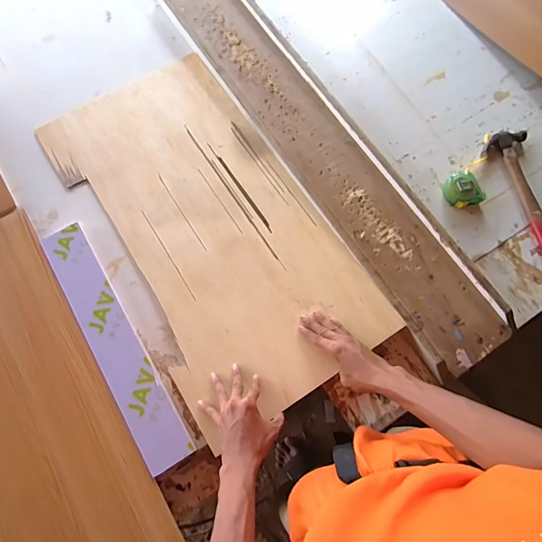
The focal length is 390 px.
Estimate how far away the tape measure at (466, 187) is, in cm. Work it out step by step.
Edge pixels: (455, 173), (473, 205)
Physical span ≈ 7.6 cm
Span in pixels = √((473 − 455)² + (205 − 173)²) = 37 px
Depth = focal length × physical span / span in pixels = 390 × 7.6 / 37 = 80.1 cm
